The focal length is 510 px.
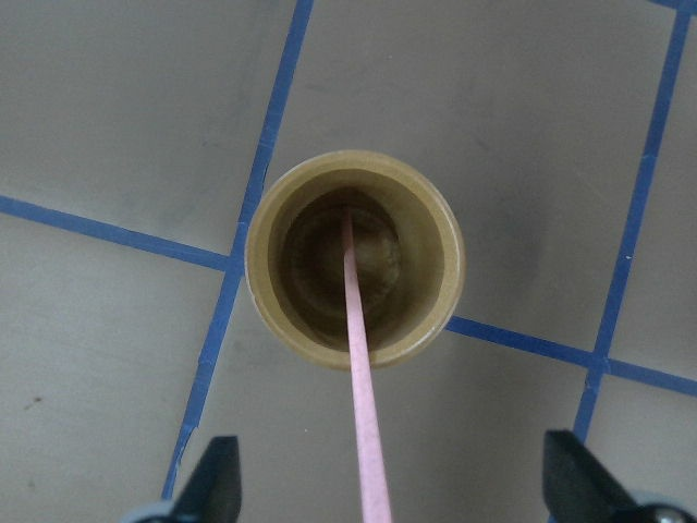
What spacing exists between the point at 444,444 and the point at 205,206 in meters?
0.208

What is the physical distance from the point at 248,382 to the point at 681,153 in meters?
0.309

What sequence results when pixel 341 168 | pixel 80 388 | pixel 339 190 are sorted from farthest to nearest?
pixel 80 388 > pixel 339 190 > pixel 341 168

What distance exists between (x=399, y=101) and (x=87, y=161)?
19.3 cm

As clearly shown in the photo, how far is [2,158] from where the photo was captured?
0.998ft

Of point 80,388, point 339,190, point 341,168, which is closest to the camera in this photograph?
point 341,168

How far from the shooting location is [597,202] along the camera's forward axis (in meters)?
0.320

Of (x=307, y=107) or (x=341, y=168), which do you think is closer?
(x=341, y=168)

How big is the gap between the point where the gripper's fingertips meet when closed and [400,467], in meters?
0.170

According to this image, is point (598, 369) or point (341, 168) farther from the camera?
point (598, 369)

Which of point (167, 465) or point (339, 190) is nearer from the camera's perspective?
point (339, 190)

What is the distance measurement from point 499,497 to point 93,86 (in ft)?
1.168

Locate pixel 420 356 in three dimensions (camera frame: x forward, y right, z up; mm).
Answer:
(315, 44, -59)

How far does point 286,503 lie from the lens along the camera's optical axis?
0.311m

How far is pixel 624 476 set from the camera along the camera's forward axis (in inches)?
12.62

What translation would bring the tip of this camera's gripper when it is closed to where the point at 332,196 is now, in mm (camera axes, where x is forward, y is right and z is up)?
(93, -21, 90)

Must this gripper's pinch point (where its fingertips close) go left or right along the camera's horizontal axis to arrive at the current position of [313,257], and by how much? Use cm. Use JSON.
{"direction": "left", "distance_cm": 3.4}

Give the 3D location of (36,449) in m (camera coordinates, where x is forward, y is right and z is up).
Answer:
(0.304, -0.190, -0.114)

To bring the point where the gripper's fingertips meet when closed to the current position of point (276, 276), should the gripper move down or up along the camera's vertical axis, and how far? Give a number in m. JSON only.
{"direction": "up", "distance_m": 0.052}

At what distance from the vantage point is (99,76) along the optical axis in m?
0.307

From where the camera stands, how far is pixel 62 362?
1.001 ft

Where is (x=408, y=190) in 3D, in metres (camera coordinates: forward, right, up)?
(0.195, 0.022, 0.028)

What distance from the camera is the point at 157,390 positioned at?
1.009ft

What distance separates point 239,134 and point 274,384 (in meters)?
0.154

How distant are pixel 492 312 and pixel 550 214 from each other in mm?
72

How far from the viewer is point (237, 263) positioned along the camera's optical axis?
311 millimetres

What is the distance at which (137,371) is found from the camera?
1.008 feet
